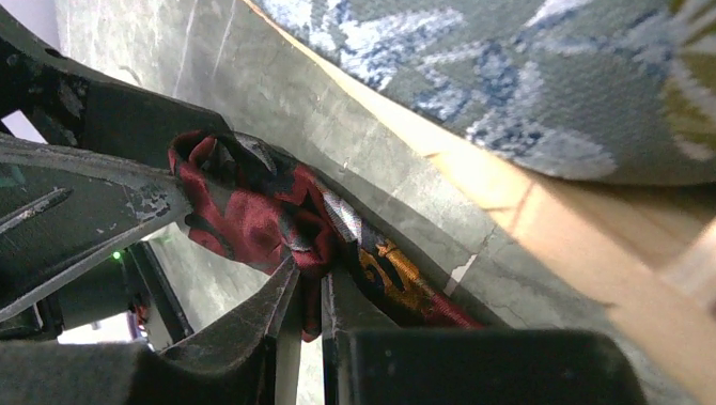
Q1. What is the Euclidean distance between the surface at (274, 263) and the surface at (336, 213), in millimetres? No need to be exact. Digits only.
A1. 27

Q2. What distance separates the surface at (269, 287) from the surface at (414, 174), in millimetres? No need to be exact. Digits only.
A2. 46

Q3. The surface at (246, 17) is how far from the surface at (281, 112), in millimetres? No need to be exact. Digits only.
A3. 39

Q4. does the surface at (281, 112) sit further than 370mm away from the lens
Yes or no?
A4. No.

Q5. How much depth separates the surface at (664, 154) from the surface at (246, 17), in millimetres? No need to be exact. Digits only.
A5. 132

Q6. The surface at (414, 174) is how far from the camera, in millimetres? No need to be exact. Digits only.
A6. 121

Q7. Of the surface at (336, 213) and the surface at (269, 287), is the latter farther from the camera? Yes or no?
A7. No.

